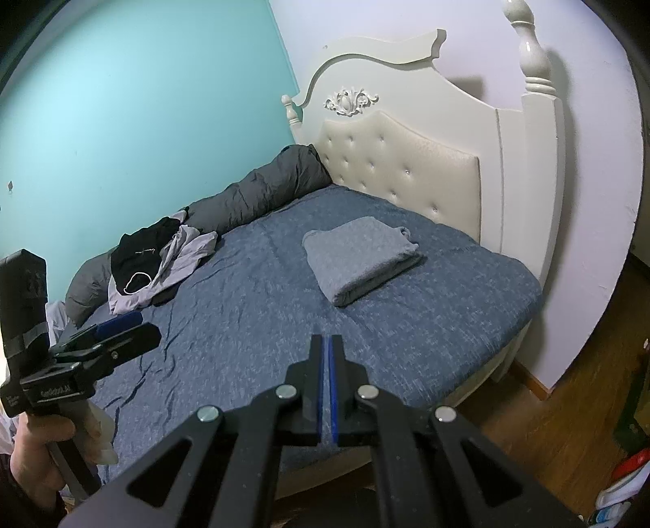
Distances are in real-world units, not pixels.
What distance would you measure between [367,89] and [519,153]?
475 mm

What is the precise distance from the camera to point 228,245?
39.85 inches

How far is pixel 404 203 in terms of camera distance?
2.403 feet

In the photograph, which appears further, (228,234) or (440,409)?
(228,234)

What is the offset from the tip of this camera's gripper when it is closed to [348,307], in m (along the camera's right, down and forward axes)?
(0.046, 0.022, 0.370)

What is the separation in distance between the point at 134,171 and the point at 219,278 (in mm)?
931

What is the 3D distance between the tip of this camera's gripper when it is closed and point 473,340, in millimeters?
326

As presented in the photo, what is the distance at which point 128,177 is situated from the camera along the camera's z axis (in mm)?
994

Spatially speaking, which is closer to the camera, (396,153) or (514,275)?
(514,275)

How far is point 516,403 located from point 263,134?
1.685 metres

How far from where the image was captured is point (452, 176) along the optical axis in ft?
1.615

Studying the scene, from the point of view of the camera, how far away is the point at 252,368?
469 millimetres

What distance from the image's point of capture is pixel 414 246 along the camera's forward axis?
496 mm

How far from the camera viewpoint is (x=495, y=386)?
67.9 cm

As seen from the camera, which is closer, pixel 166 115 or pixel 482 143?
pixel 482 143

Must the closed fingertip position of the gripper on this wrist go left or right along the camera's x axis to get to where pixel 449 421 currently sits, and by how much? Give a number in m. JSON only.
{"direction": "right", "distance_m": 0.038}

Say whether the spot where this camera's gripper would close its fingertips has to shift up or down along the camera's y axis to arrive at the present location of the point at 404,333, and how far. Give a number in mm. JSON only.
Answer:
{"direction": "down", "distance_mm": 57}

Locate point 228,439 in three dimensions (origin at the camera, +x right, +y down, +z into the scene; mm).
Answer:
(-30, 51, 63)

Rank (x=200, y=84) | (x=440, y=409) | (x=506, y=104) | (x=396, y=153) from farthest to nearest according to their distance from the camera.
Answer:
1. (x=200, y=84)
2. (x=396, y=153)
3. (x=506, y=104)
4. (x=440, y=409)

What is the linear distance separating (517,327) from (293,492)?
1.864 feet

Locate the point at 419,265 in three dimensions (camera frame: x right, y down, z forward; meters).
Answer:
(0.203, -0.028, 0.510)

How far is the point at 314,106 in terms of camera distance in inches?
35.03

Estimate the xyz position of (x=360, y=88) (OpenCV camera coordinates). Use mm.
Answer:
(108, -573, 592)

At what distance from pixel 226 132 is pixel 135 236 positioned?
2.341 feet

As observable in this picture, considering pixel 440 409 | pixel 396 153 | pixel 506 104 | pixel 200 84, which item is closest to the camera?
pixel 440 409

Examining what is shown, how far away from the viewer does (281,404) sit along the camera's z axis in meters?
0.074

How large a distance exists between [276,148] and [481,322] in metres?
1.319
